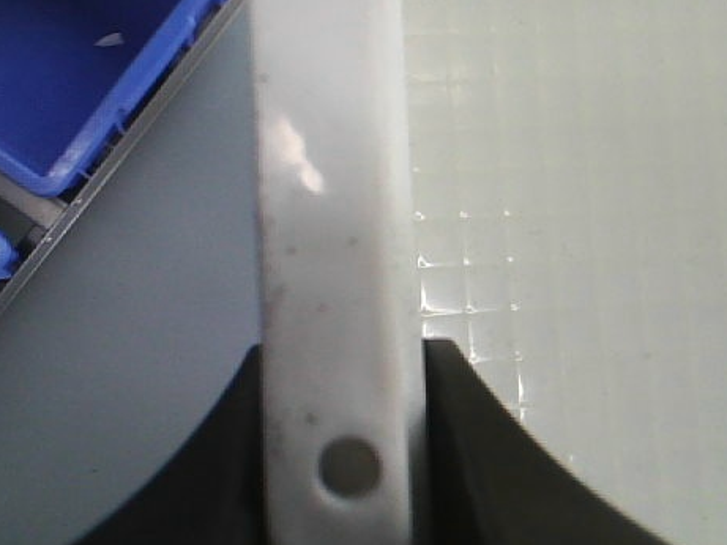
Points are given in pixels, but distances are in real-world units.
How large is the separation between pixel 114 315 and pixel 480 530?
91.2cm

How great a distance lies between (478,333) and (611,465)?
100 mm

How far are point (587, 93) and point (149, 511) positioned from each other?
27.2 centimetres

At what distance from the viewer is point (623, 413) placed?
0.341m

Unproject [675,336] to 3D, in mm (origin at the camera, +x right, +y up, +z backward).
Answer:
(136, -27, -349)

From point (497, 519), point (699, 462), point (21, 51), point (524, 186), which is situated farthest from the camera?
point (21, 51)

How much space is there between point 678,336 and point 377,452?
0.303 metres

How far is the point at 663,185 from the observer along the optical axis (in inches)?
11.25

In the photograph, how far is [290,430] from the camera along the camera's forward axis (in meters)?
0.081

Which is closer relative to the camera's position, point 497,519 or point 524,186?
point 497,519

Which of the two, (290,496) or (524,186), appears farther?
(524,186)

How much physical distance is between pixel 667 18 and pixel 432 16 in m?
0.115

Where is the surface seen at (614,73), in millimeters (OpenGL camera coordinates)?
(101, 80, -311)

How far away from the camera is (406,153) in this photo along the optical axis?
0.282 ft

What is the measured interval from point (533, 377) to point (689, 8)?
176 mm

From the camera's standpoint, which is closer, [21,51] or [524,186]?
[524,186]

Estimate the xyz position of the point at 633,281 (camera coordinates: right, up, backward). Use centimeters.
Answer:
(11.4, -0.3, -33.5)

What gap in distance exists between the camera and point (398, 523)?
8.2 cm

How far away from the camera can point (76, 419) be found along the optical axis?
3.097 ft

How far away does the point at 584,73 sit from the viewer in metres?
0.313

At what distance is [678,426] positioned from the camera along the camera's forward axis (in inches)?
13.93

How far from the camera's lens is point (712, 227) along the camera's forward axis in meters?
0.311

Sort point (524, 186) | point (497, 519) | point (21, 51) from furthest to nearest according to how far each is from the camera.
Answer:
point (21, 51)
point (524, 186)
point (497, 519)
